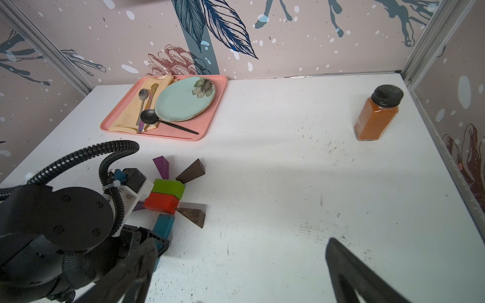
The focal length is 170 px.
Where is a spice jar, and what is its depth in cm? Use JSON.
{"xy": [376, 118], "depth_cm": 31.6}
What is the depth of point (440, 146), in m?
0.384
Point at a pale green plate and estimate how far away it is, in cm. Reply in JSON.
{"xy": [180, 102], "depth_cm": 54.7}
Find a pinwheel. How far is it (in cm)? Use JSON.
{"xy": [165, 194], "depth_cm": 35.4}
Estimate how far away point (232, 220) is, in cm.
33.0
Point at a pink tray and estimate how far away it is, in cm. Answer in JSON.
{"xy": [212, 104], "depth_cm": 52.2}
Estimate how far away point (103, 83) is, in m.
0.744
